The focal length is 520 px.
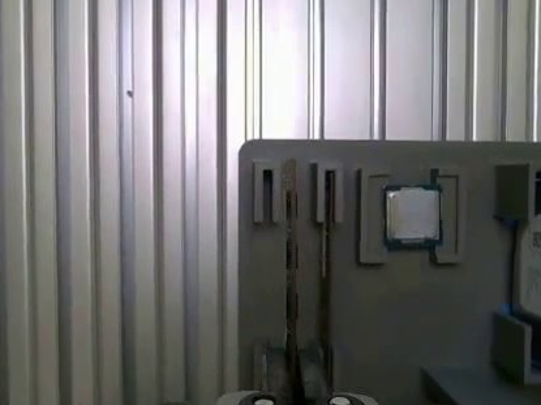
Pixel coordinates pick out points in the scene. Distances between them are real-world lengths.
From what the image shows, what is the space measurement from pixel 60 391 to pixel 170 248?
0.115m

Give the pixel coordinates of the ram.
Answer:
(290, 279)

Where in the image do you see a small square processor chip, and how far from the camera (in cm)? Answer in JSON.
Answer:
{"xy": [412, 216], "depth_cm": 30.9}

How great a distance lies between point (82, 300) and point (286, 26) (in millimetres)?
212

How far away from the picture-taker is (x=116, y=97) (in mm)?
315

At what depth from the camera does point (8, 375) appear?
316 millimetres

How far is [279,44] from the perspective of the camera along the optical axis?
0.320 m

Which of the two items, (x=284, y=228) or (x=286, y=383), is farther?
(x=284, y=228)

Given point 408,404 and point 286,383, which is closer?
point 286,383

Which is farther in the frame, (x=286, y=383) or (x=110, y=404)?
(x=110, y=404)

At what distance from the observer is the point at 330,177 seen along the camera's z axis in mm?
298

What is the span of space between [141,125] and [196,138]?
0.114 ft

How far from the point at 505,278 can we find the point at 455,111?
0.109 metres

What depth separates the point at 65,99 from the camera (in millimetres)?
313

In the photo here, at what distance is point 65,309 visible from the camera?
31.7 cm

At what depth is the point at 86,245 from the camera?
1.039 feet

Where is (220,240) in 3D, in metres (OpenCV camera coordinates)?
(-0.031, 0.024, 0.321)

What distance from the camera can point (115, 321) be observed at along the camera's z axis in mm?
319

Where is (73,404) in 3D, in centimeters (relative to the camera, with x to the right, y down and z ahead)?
(-12.4, 12.8, 31.9)

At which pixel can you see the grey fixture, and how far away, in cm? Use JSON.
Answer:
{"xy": [357, 317], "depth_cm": 31.9}
